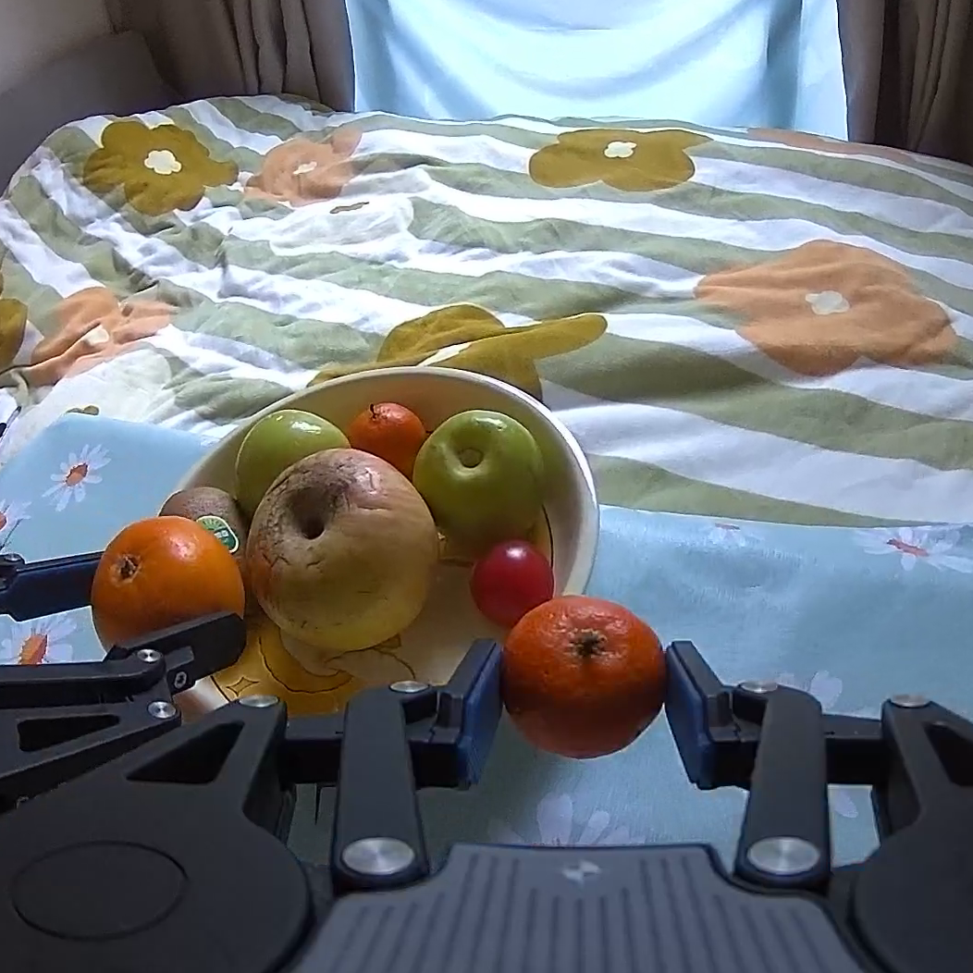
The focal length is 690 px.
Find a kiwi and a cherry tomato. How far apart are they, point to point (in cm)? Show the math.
Kiwi: pixel (211, 506), depth ≈ 25.7 cm
Cherry tomato: pixel (510, 577), depth ≈ 24.2 cm
Difference in the image plane ≈ 13.0 cm
Depth difference = 25.7 - 24.2 = 1.5 cm
Total distance = √(difference in the image plane² + depth difference²) = √(13.0² + 1.5²) = 13.1 cm
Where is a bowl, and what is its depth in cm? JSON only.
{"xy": [314, 682], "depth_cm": 24.4}
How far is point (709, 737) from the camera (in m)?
0.097
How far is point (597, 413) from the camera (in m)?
0.596
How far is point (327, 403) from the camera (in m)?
0.321
